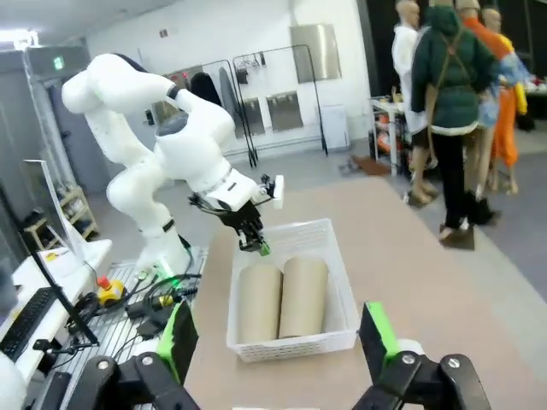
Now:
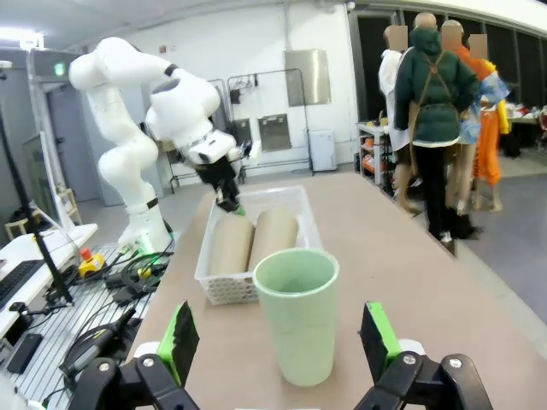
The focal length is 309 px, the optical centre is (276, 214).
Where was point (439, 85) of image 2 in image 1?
[457, 67]
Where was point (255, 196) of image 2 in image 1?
[280, 230]
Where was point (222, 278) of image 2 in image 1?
[255, 345]
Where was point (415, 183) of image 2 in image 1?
[432, 162]
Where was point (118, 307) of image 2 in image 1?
[144, 339]
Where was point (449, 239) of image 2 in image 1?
[467, 225]
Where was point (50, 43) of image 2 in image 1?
[46, 39]
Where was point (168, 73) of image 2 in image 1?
[172, 96]
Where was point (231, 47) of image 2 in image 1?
[234, 26]
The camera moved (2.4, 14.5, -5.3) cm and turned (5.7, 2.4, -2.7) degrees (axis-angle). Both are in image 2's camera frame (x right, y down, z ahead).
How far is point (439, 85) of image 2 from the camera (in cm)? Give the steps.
In image 1: (457, 67)
Lens distortion: too large to triangulate
Depth ≈ 164.0 cm
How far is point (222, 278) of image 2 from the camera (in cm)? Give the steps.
In image 1: (255, 345)
Lens distortion: too large to triangulate
Depth ≈ 47.9 cm
